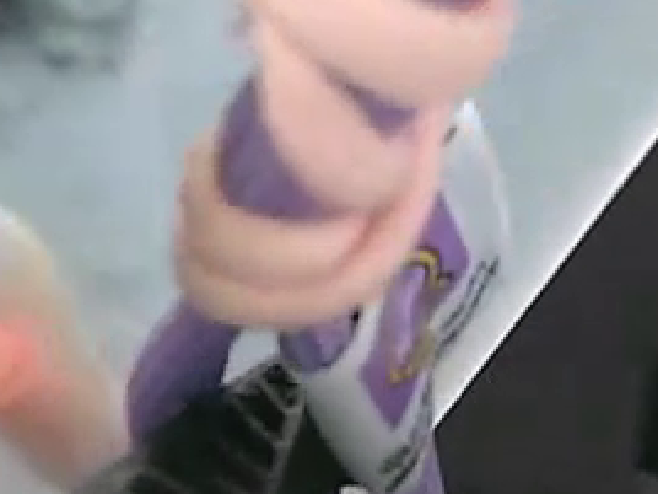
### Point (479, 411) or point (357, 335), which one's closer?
point (357, 335)

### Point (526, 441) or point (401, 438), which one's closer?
point (401, 438)

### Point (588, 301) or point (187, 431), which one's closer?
point (187, 431)

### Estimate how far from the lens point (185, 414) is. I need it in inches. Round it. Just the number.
4

